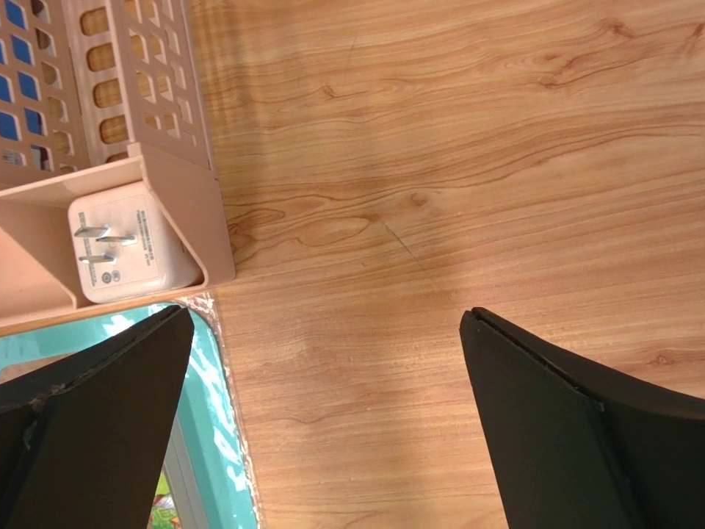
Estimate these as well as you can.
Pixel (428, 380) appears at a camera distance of 0.28 metres.
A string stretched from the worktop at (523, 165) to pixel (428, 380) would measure 0.13 metres.
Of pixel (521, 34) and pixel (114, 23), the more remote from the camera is pixel (521, 34).
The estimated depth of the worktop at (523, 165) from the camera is 0.27 metres.
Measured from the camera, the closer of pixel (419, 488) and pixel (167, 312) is pixel (167, 312).
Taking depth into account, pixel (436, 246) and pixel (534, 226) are 0.05 metres apart.
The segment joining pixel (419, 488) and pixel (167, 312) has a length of 0.21 metres.
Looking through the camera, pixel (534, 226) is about 0.27 metres away.
